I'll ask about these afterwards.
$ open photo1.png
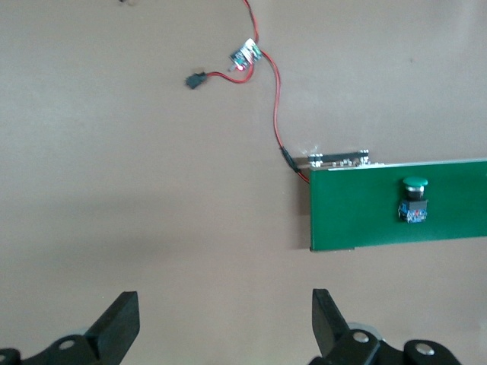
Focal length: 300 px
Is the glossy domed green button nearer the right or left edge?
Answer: Right.
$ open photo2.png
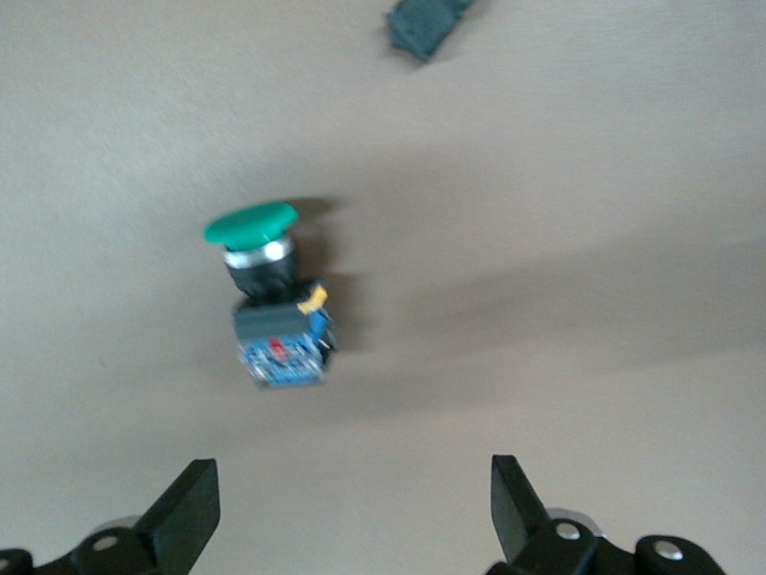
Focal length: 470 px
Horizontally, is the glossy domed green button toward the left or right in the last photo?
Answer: Left.
